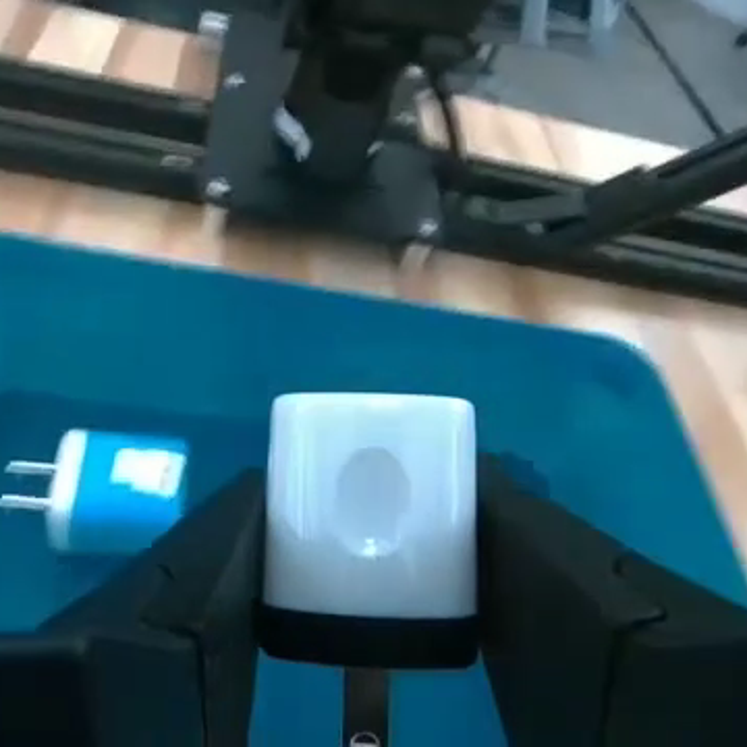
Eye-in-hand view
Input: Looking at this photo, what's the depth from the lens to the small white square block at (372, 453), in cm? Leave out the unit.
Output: 9.3
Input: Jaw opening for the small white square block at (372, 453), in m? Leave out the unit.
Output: 0.028
